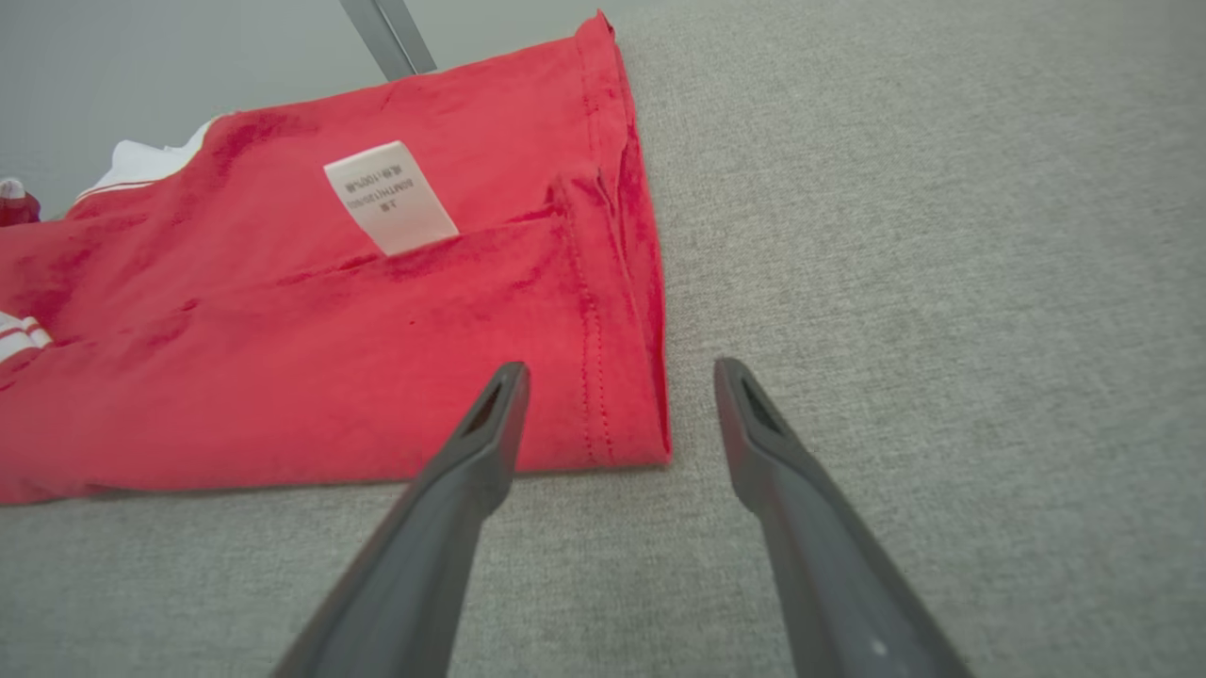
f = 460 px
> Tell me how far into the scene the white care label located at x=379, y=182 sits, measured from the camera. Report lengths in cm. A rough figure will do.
14 cm
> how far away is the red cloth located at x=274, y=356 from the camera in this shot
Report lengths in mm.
159 mm
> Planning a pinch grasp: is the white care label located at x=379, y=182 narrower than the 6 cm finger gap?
yes
